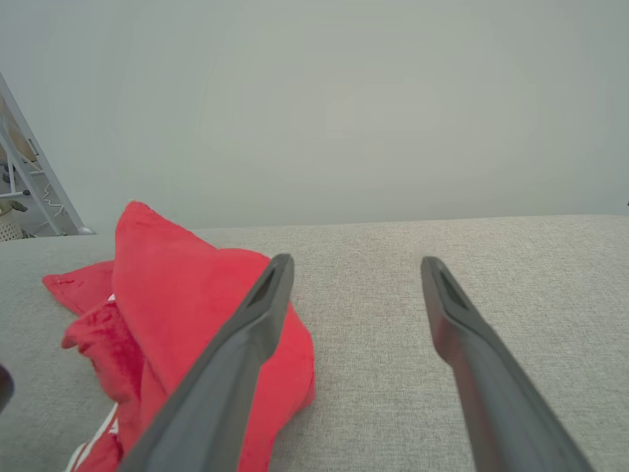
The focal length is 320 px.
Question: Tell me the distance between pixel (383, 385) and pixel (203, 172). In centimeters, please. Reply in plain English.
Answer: A straight line from pixel (383, 385) to pixel (203, 172) would be 57.0 cm long.

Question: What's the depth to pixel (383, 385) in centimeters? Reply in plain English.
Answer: The camera is separated from pixel (383, 385) by 19.8 cm.

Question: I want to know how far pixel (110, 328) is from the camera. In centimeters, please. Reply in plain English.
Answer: Pixel (110, 328) is at a depth of 20.3 cm.

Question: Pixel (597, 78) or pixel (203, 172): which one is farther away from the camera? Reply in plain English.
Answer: Of pixel (597, 78) and pixel (203, 172), the one farther from the camera is pixel (203, 172).

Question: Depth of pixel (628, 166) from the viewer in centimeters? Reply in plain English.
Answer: Looking through the camera, pixel (628, 166) is about 47.4 cm away.

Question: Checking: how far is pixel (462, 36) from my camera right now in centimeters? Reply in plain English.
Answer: The distance between the lens and pixel (462, 36) is 43.5 cm.

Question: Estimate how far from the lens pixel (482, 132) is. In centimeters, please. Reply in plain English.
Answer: In camera coordinates, pixel (482, 132) has a depth of 49.9 cm.

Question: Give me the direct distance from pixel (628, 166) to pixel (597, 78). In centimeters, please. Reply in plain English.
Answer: The straight-line distance between pixel (628, 166) and pixel (597, 78) is 16.6 cm.

